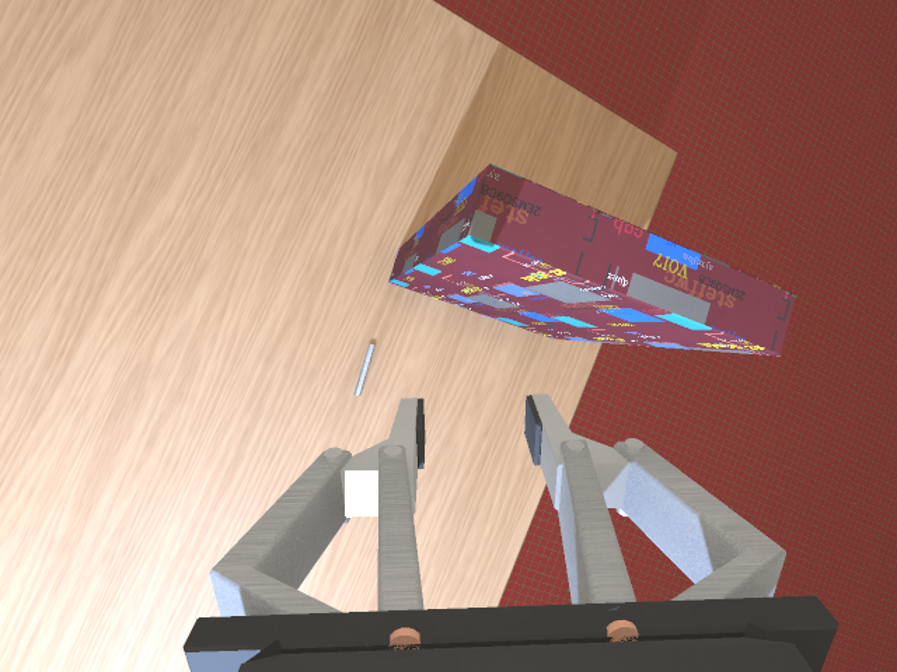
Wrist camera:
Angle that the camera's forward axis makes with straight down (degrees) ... 15
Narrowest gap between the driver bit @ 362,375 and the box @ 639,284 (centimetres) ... 6
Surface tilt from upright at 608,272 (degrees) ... 90
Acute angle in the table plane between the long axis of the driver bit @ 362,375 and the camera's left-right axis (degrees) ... 73
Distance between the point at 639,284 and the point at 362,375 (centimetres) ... 27
